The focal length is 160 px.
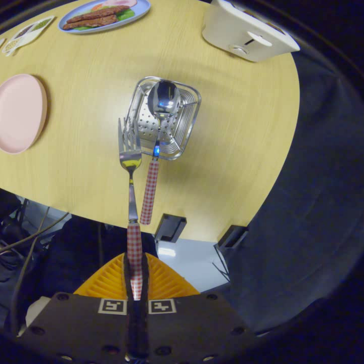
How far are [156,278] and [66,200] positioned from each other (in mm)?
331

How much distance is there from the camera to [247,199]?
0.36 meters

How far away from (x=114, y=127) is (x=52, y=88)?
17.3cm

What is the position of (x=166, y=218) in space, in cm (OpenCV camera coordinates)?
(-3.1, 9.1, 34.5)

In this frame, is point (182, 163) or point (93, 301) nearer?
point (93, 301)

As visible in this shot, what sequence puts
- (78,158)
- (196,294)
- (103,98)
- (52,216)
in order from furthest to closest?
(52,216) > (78,158) > (103,98) > (196,294)

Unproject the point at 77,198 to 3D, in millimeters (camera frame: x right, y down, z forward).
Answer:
(-231, 44, 309)

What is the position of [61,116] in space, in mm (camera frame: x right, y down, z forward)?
(-219, -149, 222)

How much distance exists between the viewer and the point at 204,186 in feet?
1.08

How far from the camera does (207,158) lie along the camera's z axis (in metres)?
0.30

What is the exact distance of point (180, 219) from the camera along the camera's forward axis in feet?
1.17

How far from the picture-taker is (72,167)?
0.27 m

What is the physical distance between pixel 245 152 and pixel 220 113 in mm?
100

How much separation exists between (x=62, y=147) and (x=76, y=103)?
0.11m

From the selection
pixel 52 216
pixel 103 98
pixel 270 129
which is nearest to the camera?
pixel 103 98

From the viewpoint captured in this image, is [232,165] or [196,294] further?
[232,165]

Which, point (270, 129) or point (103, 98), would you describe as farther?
point (270, 129)

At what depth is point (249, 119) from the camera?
28.0 cm

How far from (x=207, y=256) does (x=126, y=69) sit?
68.42 inches

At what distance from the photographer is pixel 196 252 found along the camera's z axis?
1442mm

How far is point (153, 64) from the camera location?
210mm

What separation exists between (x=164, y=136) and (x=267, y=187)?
0.901 feet

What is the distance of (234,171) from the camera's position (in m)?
0.33
